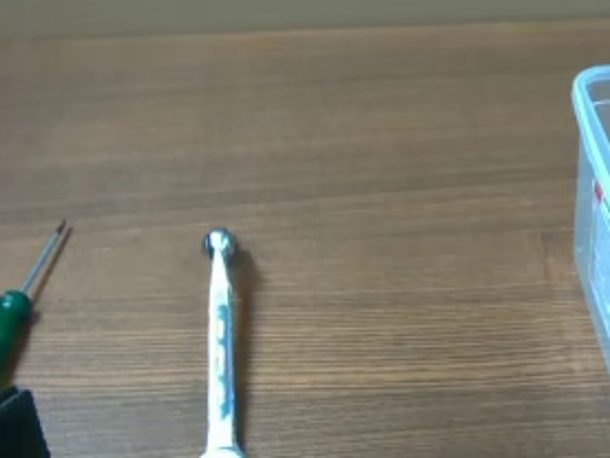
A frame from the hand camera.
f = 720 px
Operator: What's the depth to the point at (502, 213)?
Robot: About 38.6 cm
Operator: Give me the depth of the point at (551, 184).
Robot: About 40.1 cm
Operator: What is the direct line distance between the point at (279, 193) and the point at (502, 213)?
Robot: About 12.8 cm
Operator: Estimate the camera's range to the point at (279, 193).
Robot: About 42.1 cm
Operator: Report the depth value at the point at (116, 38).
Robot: About 61.9 cm
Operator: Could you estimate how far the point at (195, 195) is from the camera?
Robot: About 42.8 cm
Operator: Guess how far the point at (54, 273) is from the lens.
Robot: About 38.5 cm
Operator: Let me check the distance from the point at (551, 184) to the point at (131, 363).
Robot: About 24.3 cm
